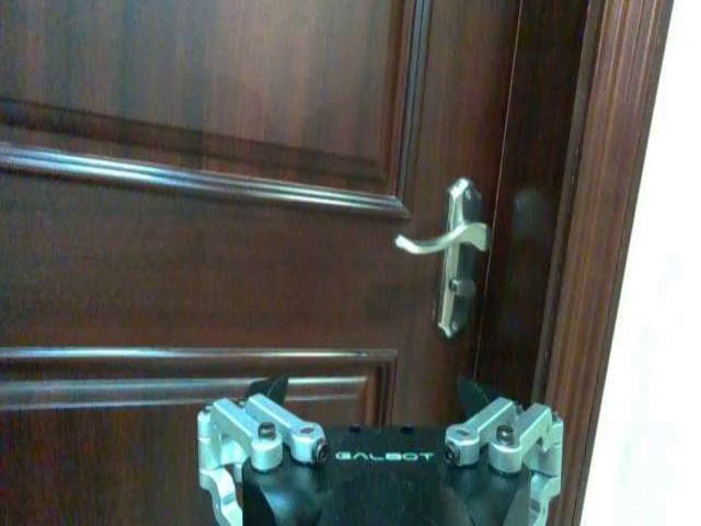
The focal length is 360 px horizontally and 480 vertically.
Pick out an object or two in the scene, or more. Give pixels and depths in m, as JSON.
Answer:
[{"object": "door", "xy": [196, 218], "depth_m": 0.353}]

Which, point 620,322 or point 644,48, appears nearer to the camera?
point 644,48

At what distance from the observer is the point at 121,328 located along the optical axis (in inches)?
13.65

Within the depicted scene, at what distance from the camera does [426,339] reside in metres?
0.449

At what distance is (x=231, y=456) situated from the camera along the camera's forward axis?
14.8 cm

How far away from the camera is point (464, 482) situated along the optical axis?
11.5 cm

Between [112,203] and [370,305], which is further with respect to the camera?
[370,305]

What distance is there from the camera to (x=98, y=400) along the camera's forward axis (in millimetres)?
351

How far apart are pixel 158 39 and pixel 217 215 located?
0.426ft

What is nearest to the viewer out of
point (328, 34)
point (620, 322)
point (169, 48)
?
point (169, 48)

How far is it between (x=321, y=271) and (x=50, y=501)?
0.322m

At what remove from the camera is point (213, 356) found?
14.83 inches

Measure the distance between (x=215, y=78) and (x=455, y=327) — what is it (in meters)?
0.343

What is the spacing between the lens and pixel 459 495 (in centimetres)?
10.9

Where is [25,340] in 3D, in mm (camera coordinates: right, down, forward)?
(-306, 51, 326)

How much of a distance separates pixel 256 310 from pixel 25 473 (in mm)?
248

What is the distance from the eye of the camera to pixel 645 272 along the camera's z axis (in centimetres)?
41.4

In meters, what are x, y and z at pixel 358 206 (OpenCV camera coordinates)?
(0.003, -0.051, 0.399)
